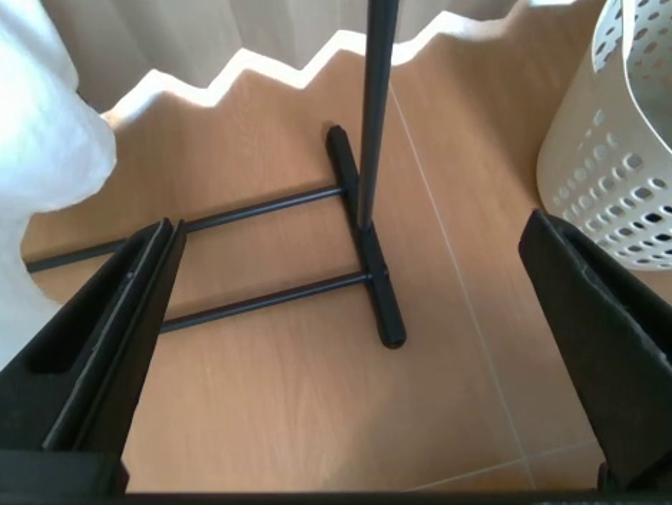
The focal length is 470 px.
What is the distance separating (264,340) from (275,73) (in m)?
0.521

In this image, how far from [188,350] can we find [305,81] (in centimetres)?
55.7

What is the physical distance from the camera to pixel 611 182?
620 millimetres

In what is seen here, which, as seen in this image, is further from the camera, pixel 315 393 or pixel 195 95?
pixel 195 95

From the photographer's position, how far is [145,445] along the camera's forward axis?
2.354 feet

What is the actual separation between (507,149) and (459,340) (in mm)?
366

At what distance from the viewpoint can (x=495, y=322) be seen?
775 millimetres

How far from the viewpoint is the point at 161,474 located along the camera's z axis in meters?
0.708

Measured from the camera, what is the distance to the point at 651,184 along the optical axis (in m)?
0.556

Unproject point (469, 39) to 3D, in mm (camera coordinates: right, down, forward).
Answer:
(268, -431, 951)

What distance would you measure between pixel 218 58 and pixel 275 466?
712mm

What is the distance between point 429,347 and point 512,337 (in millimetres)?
135

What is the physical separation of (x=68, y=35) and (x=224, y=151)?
0.999ft

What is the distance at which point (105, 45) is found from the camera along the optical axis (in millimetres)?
757

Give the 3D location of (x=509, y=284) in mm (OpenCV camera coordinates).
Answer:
(289, 53, 793)

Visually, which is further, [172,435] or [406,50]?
[406,50]

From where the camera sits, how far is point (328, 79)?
3.039 ft

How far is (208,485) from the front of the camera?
705 millimetres

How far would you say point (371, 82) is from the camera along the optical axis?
42.6cm

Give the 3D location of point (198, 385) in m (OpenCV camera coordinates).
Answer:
(-0.222, 0.213, 0.747)
